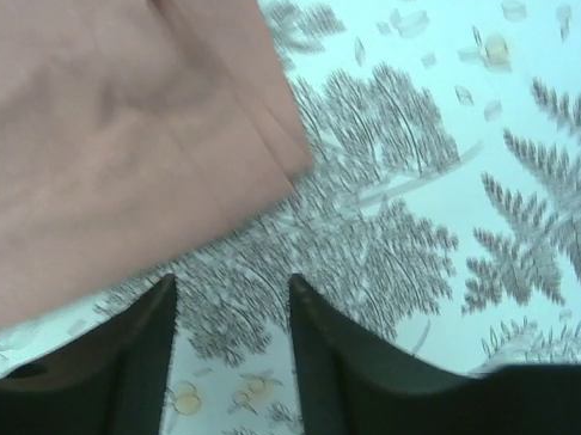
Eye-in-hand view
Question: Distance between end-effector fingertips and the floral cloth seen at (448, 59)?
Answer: 11.4 centimeters.

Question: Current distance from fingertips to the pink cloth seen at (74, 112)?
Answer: 8.9 centimeters.

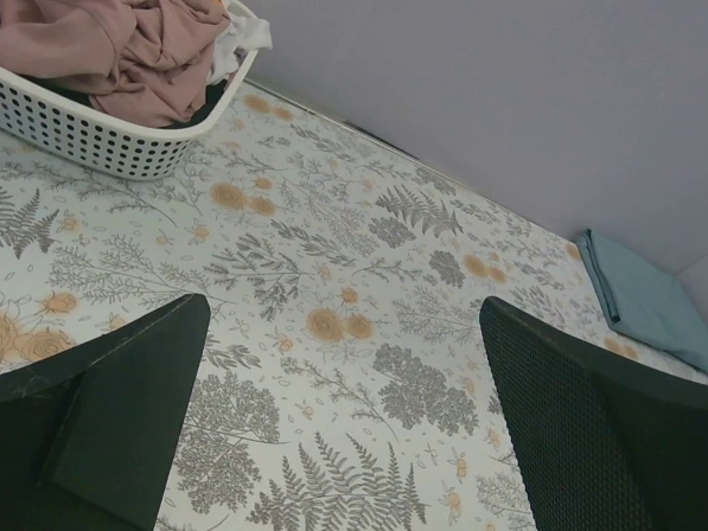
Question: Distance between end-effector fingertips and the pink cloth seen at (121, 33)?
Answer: 36.4 centimeters.

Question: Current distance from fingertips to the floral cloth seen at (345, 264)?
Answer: 39.1 centimeters.

